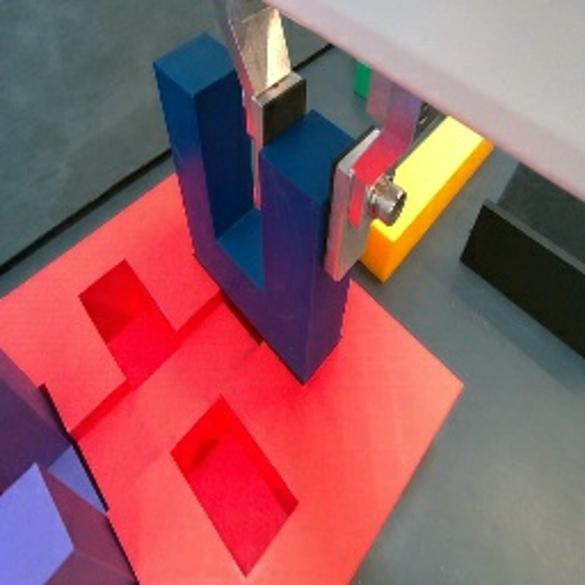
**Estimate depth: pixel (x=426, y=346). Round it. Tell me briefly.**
Relative to the camera, pixel (x=426, y=346) sits at a depth of 27 cm.

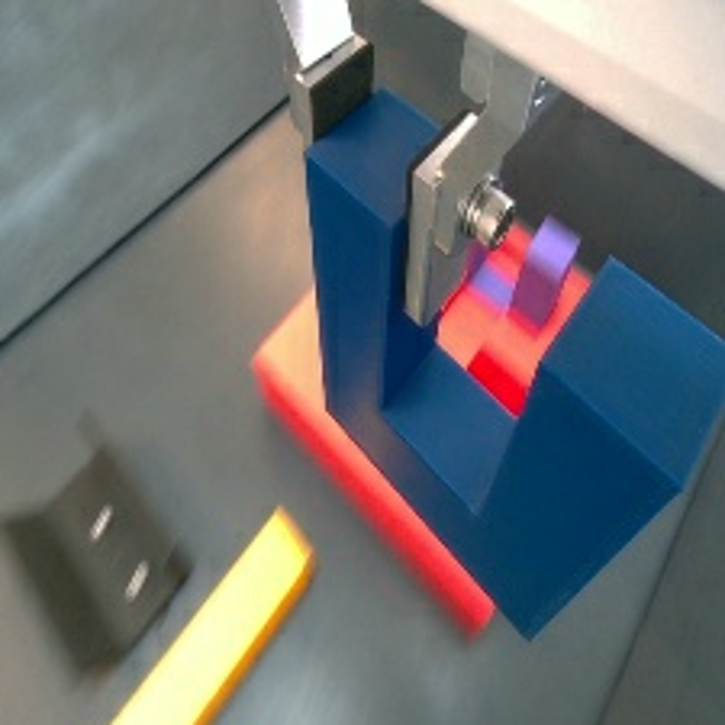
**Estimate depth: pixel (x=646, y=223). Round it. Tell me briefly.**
Relative to the camera, pixel (x=646, y=223) sits at a depth of 45 cm.

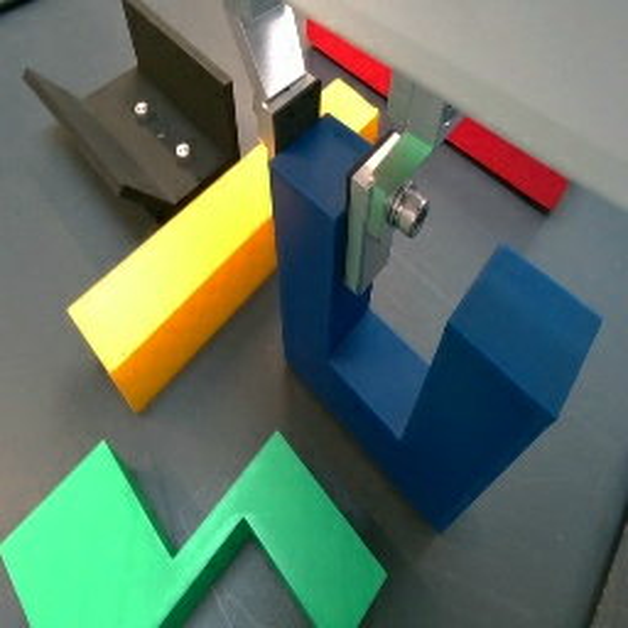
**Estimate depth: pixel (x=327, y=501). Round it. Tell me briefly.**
Relative to the camera, pixel (x=327, y=501) sits at a depth of 16 cm.

